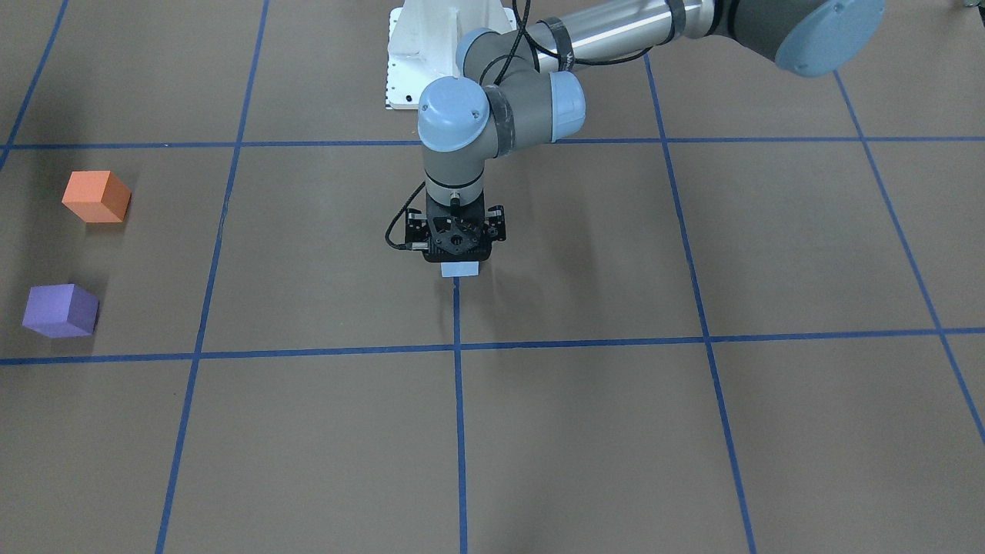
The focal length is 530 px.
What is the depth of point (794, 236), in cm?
94.8
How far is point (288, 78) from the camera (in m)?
1.04
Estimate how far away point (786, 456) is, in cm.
78.4
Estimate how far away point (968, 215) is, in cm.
98.3
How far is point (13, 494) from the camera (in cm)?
72.0
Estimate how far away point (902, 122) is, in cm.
107.1
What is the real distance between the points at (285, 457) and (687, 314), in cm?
65.8
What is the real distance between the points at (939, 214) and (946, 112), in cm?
26.6
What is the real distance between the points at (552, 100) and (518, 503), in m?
0.54
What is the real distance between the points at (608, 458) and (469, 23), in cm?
76.2
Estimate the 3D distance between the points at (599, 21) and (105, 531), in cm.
94.4
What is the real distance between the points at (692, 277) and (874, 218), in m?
0.38
